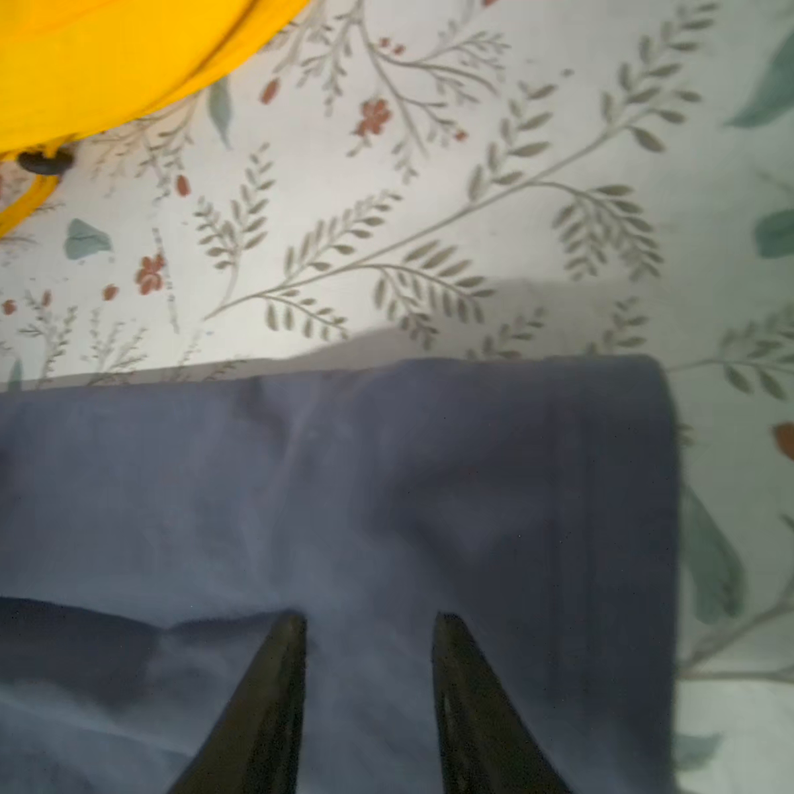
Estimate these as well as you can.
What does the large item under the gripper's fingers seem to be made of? It seems to be made of soft woven or knit fabric.
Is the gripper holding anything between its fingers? No, its fingers are open with nothing gripped between them.
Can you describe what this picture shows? A gripper's two dark fingers are over a blue-gray piece of cloth lying on a pale surface with a leaf and flower pattern, with part of a bright yellow item with a cord in the top left corner.
Is the spot @ (83, 61) leftwards compared to the claw? Write 1 for yes and 0 for no. 1
How far away from the viewer does the spot @ (83, 61) sit? 19.0 centimetres
